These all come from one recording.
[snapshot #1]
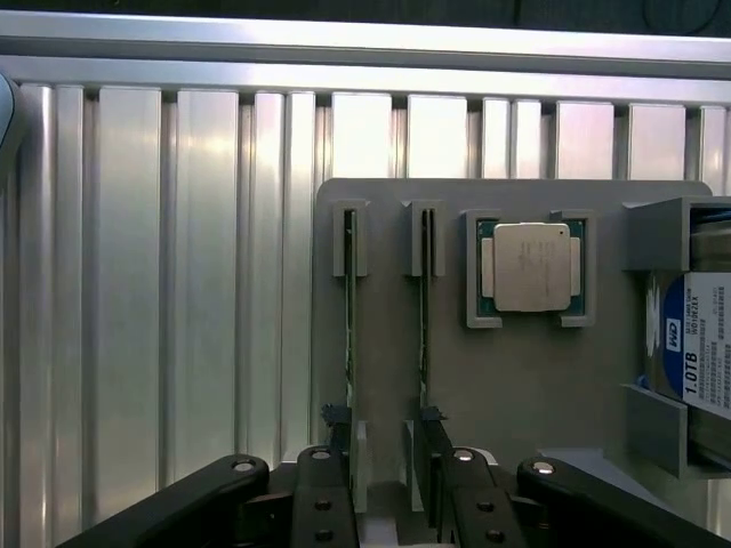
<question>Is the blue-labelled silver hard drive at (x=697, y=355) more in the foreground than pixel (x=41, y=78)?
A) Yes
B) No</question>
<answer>A</answer>
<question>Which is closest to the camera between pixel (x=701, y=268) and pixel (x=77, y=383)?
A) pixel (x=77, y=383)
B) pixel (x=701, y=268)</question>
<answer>B</answer>
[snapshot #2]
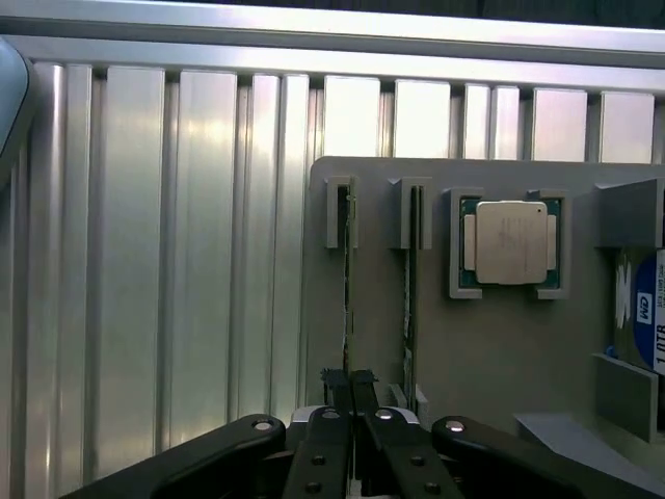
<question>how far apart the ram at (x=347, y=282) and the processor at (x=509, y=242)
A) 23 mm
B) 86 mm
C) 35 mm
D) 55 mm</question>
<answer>B</answer>
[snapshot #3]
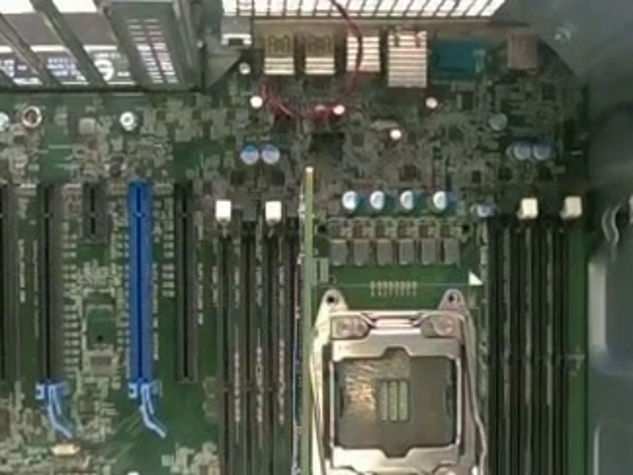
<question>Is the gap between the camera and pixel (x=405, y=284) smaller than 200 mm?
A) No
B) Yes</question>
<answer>A</answer>
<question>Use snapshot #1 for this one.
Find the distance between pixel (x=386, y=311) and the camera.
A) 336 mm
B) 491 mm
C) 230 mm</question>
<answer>C</answer>
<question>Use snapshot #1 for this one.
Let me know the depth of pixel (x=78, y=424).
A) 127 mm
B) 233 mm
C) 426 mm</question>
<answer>B</answer>
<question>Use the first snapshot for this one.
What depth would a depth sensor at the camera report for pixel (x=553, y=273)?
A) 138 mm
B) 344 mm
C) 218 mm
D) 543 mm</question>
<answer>C</answer>
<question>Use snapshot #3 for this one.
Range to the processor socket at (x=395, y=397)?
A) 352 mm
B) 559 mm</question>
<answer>A</answer>
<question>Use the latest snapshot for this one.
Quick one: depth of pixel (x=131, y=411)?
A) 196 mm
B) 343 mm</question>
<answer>B</answer>
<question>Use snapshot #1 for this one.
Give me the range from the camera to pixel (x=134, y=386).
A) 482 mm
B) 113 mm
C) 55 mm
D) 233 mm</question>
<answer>D</answer>
